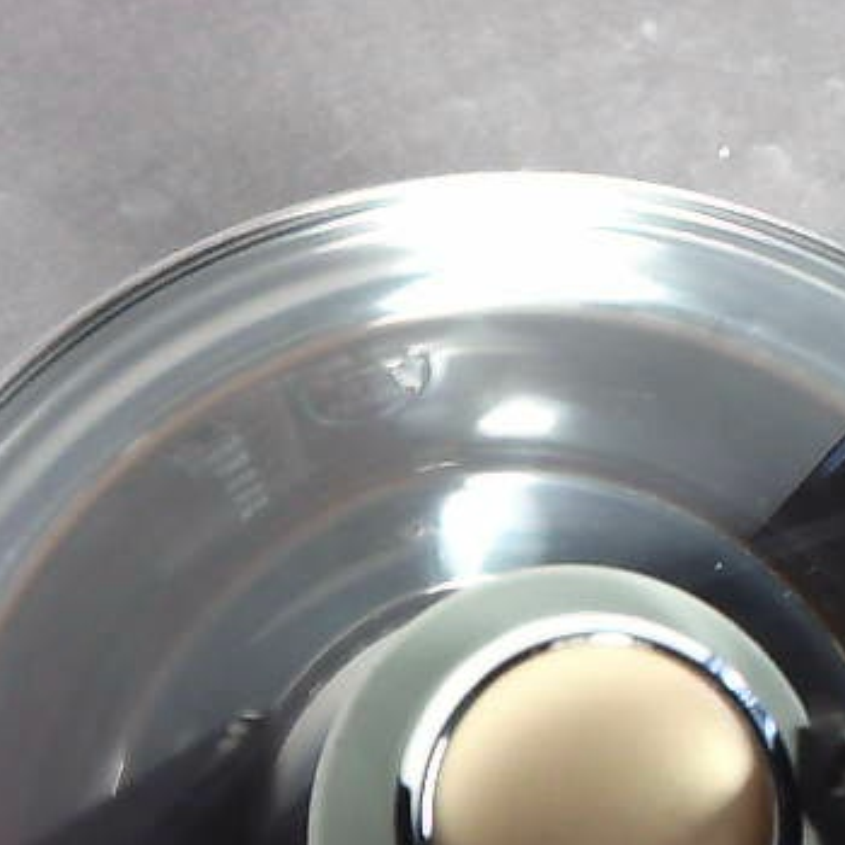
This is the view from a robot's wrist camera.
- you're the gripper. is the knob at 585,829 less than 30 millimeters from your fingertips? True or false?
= True
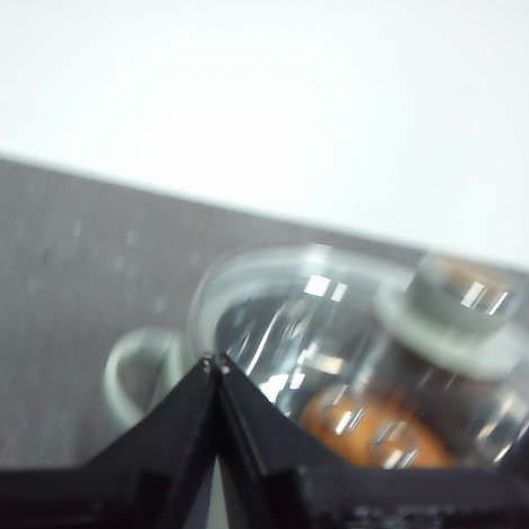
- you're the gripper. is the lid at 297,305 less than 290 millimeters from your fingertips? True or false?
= True
